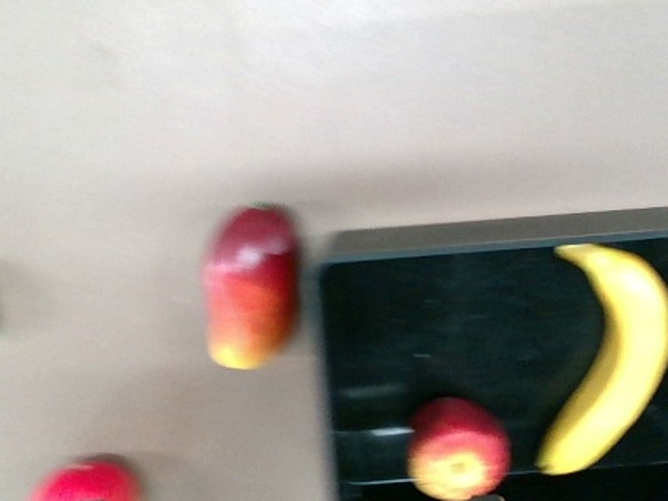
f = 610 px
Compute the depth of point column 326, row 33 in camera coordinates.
41.6 cm
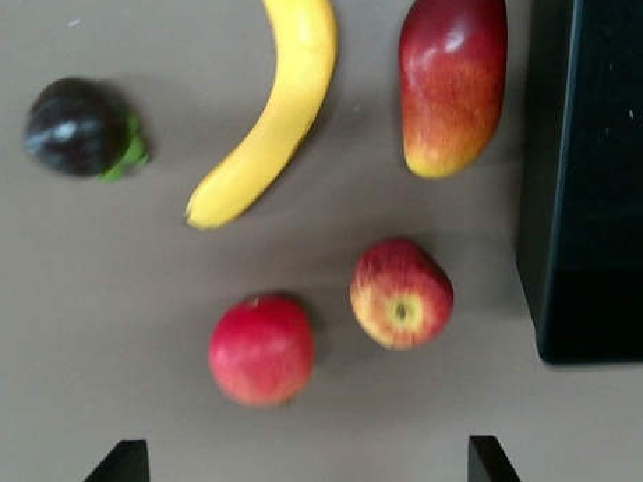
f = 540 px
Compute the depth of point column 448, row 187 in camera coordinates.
38.2 cm
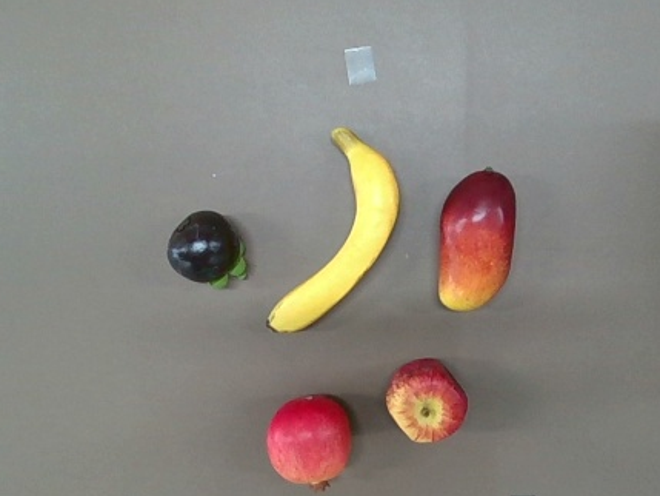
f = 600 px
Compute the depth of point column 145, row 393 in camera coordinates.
58.9 cm
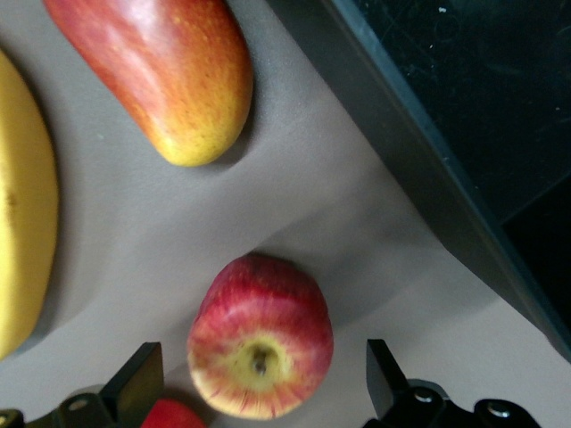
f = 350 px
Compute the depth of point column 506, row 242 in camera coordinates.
9.9 cm
